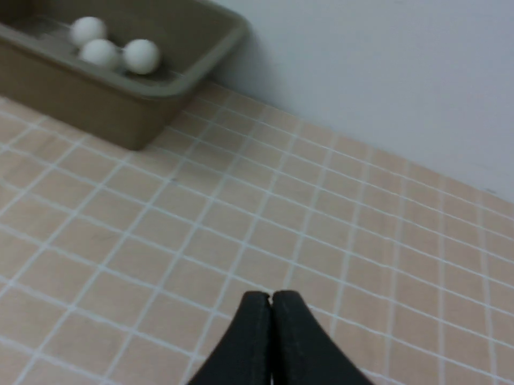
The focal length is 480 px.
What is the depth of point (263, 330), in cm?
9.4
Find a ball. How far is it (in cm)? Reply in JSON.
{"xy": [140, 51], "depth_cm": 55.7}
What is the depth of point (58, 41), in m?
0.59
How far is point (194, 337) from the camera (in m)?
0.36
